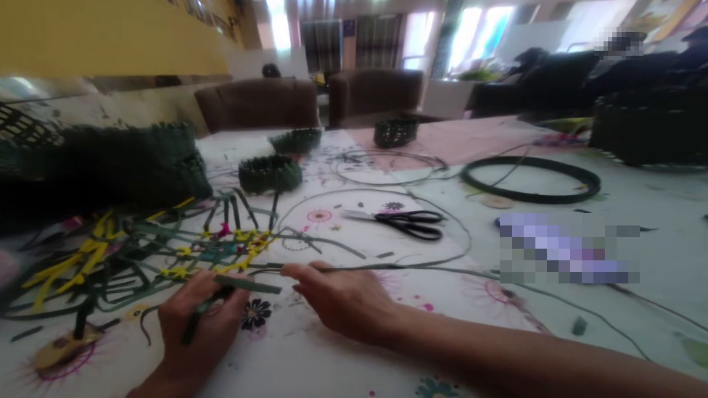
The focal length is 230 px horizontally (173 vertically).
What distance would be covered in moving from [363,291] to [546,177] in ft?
2.194

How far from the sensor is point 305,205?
0.510 m

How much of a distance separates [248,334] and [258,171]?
1.360ft

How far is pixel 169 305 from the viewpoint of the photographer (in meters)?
0.173

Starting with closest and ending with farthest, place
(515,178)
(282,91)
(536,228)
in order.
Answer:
(536,228), (515,178), (282,91)

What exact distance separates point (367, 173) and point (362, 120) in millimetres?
1106

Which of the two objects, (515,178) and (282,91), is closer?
(515,178)

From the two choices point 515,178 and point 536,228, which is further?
point 515,178

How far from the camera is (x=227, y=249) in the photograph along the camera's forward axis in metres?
0.313

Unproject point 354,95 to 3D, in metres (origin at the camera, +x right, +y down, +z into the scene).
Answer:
(-0.012, -0.870, 1.545)

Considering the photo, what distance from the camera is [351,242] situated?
0.393m

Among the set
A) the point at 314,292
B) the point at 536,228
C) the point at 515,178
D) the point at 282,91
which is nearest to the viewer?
the point at 314,292

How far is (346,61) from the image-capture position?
185.84 inches

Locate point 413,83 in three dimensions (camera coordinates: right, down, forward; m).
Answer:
(0.369, -0.997, 1.656)

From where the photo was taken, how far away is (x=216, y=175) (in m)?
0.676

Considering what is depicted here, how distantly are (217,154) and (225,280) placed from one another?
849 mm

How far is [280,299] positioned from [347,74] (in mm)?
1705

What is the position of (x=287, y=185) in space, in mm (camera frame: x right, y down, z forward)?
(-167, -43, 547)

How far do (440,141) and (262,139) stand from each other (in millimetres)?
708

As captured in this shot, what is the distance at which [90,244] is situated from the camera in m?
0.339

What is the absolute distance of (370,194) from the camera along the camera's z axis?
0.558 metres

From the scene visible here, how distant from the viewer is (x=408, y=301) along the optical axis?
0.293 metres
